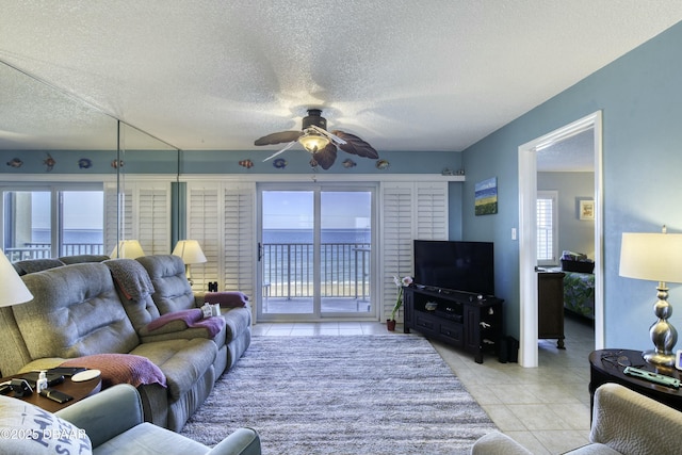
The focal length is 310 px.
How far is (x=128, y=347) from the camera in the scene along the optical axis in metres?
2.39

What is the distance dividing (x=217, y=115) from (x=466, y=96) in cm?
234

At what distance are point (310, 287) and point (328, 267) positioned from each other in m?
0.46

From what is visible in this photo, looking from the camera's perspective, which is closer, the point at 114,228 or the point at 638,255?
the point at 638,255

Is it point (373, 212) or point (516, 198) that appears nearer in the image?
point (516, 198)

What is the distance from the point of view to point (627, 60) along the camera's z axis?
1982 millimetres

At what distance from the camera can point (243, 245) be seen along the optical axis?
4477mm

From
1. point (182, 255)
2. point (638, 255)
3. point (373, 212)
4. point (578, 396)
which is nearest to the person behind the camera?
point (638, 255)

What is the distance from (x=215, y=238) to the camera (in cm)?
447

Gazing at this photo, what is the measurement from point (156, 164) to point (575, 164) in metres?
6.57

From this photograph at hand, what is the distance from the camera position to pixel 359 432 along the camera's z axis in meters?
2.10

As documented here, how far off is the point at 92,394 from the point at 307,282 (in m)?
3.62

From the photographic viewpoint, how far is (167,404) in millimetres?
1937

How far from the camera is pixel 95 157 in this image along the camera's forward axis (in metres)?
3.26

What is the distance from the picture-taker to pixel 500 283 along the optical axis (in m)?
3.61

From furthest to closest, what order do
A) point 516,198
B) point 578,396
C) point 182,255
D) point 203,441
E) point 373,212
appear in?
point 373,212, point 182,255, point 516,198, point 578,396, point 203,441

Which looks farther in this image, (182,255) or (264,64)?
(182,255)

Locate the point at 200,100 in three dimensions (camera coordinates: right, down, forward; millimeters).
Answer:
(-1233, -1116, 2748)

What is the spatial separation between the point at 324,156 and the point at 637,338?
8.28ft

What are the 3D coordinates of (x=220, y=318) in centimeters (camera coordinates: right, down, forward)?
(-112, 84, 290)

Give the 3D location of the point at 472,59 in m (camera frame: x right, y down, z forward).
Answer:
(0.87, -1.11, 2.06)

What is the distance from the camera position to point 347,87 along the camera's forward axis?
2.50m

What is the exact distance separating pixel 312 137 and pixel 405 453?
2284mm
